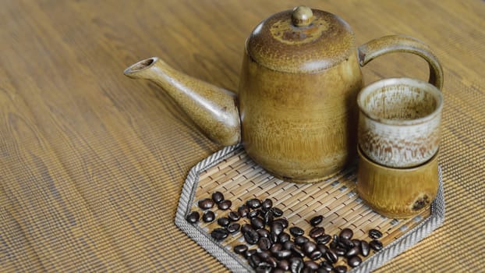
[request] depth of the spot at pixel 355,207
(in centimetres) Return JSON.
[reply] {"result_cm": 73.3}
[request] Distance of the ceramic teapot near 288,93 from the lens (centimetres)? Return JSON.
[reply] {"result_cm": 69.1}
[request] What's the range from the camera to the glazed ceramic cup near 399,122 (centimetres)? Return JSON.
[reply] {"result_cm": 65.2}
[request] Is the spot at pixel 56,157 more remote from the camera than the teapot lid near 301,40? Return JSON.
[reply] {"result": true}
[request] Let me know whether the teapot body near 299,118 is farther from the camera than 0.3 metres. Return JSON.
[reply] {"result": true}
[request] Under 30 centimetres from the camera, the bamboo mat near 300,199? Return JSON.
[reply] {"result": false}
